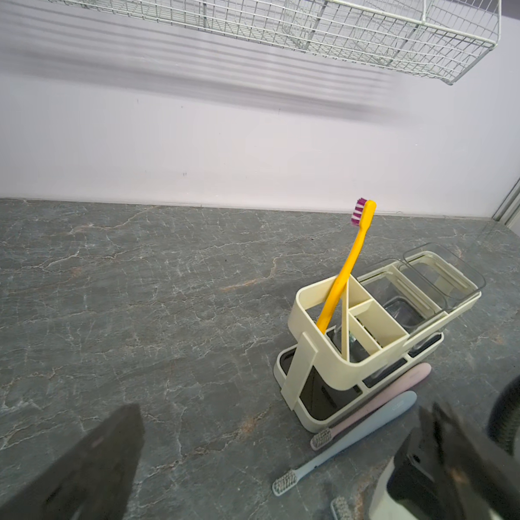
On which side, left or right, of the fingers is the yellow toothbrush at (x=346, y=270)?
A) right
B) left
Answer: A) right
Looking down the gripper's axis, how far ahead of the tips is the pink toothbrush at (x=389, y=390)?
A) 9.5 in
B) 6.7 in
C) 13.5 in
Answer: B) 6.7 in
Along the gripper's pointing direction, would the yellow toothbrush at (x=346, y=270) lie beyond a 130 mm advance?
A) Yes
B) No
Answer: A) Yes
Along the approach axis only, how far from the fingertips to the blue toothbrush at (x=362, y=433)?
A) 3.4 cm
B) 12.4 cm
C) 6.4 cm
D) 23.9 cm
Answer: B) 12.4 cm
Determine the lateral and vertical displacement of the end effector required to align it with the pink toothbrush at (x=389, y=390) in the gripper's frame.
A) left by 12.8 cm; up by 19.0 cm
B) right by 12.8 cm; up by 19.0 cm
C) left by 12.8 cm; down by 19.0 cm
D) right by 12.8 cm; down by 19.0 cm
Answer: D) right by 12.8 cm; down by 19.0 cm
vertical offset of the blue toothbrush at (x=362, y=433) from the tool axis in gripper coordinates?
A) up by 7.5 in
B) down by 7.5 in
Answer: B) down by 7.5 in
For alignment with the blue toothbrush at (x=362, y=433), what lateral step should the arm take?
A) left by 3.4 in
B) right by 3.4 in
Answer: B) right by 3.4 in
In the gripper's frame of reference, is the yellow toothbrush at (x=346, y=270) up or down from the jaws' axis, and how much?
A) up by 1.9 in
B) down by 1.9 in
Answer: B) down by 1.9 in
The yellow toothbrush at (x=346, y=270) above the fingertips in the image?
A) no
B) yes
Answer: B) yes
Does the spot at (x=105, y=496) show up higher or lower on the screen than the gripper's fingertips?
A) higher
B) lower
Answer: B) lower
